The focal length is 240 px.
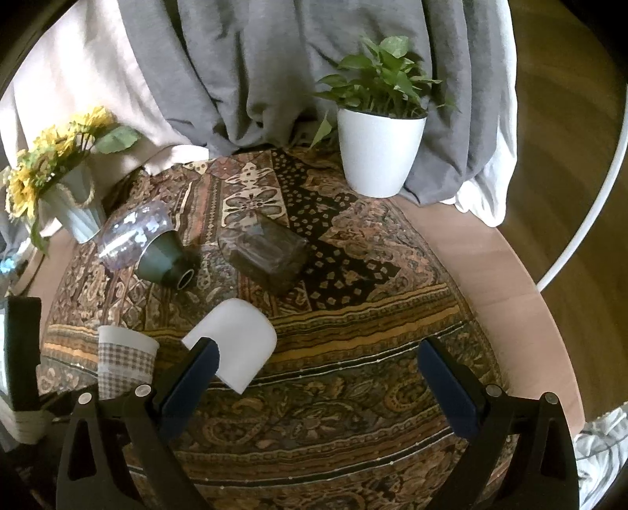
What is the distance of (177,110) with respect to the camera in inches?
14.57

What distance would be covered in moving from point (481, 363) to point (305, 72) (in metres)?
0.497

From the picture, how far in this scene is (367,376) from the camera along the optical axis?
0.682 ft

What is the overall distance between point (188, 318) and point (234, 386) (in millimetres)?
124

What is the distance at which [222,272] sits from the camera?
289 mm

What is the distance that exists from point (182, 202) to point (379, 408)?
1.486 feet

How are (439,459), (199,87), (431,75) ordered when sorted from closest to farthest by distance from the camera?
(439,459), (431,75), (199,87)

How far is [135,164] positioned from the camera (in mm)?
394

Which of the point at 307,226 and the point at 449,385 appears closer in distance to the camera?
the point at 449,385

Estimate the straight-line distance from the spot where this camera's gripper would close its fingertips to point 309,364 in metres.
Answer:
0.103

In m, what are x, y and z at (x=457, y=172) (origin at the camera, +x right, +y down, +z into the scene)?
(0.226, -0.157, 0.319)

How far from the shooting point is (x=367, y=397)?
195 millimetres

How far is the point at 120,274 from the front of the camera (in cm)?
28.5

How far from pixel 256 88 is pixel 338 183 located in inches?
8.86

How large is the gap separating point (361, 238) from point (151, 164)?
1.635 feet

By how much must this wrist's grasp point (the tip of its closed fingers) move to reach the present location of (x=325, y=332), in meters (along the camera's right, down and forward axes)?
(0.008, 0.027, 0.108)

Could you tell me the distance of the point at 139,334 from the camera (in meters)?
0.183

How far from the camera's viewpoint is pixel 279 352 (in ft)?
0.737

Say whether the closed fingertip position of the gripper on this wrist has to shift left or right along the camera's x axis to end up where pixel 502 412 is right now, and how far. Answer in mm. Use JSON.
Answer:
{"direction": "right", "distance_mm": 58}

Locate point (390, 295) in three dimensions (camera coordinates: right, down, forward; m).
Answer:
(0.083, 0.030, 0.266)

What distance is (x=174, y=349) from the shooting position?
219 mm

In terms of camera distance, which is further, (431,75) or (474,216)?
(474,216)

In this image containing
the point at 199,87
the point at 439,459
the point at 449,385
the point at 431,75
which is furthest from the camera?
the point at 199,87

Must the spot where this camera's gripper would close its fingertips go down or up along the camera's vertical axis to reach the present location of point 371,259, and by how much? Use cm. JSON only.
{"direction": "up", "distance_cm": 4.9}

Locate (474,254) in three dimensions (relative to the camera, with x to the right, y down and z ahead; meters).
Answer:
(0.238, -0.022, 0.310)

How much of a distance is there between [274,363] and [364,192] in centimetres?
30.4

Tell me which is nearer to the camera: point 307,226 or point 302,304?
point 302,304
